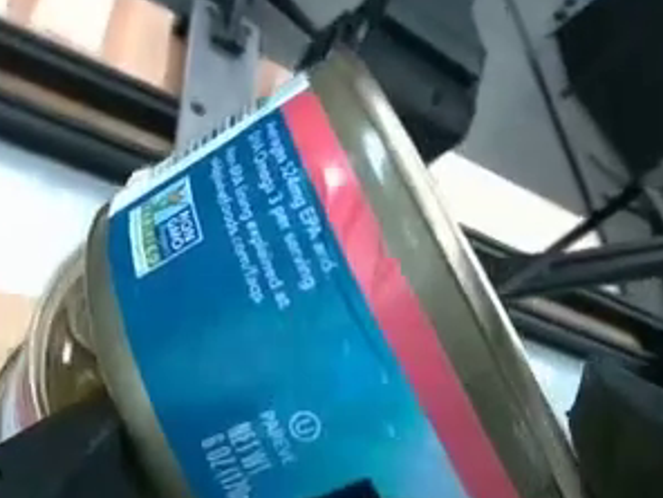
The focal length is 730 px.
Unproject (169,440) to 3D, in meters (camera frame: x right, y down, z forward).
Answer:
(-0.020, 0.024, 0.088)

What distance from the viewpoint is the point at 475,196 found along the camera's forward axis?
1.994ft

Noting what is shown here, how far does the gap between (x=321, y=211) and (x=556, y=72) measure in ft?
10.929

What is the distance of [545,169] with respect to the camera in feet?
8.498

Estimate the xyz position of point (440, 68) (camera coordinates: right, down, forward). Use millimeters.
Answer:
(54, -90, 367)

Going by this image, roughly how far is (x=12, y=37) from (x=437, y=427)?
388 millimetres

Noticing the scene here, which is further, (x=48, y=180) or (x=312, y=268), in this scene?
(x=48, y=180)

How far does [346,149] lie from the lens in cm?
8.7

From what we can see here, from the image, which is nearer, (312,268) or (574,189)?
(312,268)

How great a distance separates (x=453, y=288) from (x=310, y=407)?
22 millimetres

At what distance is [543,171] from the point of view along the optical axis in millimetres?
2565

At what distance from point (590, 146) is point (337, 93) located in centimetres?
301.3

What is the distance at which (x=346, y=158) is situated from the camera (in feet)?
0.284

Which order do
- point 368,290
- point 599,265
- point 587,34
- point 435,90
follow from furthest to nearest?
point 587,34 > point 599,265 > point 435,90 > point 368,290

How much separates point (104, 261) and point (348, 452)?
0.040 meters

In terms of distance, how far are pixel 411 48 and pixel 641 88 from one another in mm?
2875

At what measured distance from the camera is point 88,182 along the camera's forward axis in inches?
15.11

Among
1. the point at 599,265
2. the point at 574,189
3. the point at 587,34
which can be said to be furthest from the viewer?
the point at 587,34

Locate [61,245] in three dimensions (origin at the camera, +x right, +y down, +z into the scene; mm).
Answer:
(-133, -2, 351)

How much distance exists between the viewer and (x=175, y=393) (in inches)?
3.44

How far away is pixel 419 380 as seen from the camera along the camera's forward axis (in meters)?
0.084

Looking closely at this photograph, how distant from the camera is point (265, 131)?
0.094 meters
